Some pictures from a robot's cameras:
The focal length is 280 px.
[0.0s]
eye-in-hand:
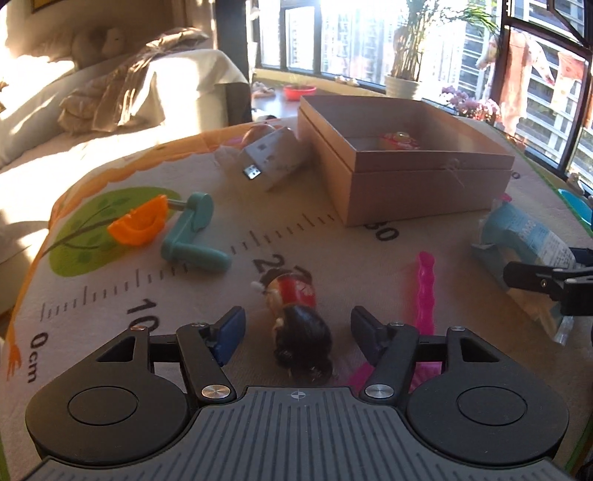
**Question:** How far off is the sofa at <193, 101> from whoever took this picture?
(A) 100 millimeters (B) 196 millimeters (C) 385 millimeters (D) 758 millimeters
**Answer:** D

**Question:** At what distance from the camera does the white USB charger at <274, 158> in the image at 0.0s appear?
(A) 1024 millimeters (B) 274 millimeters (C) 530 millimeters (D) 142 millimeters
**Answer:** B

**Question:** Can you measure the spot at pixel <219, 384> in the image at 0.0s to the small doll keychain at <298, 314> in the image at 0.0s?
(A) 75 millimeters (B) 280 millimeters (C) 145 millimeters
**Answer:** A

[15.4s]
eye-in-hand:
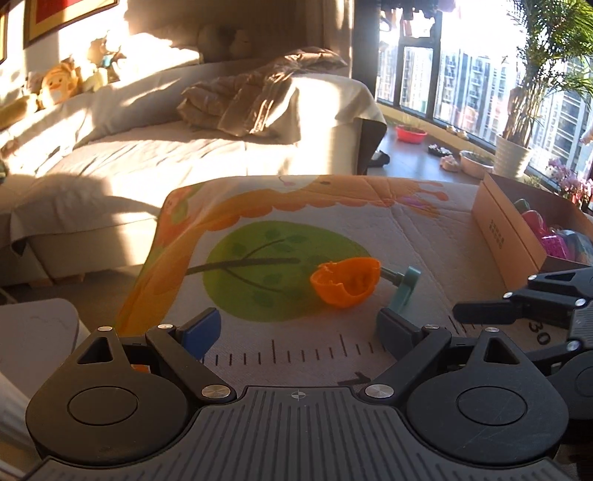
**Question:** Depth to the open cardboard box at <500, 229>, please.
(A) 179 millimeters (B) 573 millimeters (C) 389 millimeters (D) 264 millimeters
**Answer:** D

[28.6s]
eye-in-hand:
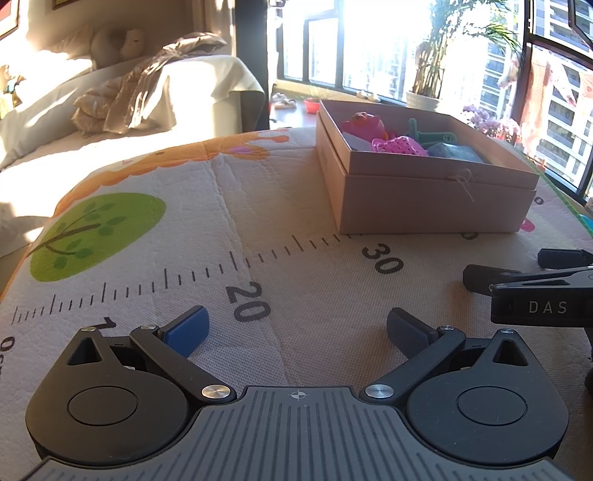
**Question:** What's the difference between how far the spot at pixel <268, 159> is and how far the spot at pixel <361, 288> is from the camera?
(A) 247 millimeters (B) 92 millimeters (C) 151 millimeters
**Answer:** C

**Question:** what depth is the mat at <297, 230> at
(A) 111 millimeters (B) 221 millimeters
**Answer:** B

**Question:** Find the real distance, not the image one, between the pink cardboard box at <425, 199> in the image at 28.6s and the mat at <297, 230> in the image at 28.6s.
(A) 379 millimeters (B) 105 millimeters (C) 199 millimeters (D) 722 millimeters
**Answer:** B

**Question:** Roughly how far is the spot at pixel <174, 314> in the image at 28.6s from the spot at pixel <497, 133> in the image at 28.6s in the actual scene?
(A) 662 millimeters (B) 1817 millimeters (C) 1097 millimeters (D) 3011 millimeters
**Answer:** B

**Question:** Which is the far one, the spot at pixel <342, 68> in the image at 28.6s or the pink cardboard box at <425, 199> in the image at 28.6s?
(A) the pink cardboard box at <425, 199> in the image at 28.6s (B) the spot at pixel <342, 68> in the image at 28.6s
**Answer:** B

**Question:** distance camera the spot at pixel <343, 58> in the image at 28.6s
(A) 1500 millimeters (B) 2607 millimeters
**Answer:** B

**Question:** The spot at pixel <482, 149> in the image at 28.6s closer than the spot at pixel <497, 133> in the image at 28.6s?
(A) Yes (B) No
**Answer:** A

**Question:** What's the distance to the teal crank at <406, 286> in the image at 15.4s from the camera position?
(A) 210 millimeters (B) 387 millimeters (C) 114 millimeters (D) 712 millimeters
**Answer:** A

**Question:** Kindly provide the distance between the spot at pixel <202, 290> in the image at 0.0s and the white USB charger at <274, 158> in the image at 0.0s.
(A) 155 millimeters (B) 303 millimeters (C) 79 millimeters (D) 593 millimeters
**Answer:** A

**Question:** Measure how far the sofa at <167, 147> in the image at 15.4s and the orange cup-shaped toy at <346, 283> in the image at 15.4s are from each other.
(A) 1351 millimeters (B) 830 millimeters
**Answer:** B

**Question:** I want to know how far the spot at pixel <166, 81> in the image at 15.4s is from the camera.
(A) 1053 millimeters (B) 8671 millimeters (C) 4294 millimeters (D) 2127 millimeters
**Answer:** A

